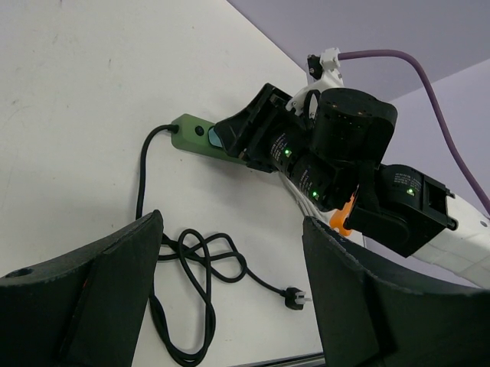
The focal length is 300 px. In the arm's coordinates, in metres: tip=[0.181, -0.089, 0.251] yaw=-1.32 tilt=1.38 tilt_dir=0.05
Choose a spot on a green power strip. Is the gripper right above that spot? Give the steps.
Green power strip: at (191, 138)
Where the gripper would land: (65, 265)
Error right in the image ≈ 0.116 m
Error up in the image ≈ 0.193 m
Image right, in the arm's axes = (cos(yaw), sin(yaw)) = (cos(-1.32), sin(-1.32)) = (0.248, -0.969)
Image up, in the arm's axes = (-sin(yaw), cos(yaw)) = (0.969, 0.248)
Move = error right * image right + error up * image up = 0.116 * (0.248, -0.969) + 0.193 * (0.969, 0.248) = (0.216, -0.065) m
New position = tip + move = (0.181, -0.089) + (0.216, -0.065) = (0.397, -0.154) m
Length of the move = sqrt(0.216^2 + (-0.065)^2) = 0.226 m
Lined up (within 0.02 m)? 0.226 >= 0.02, so no
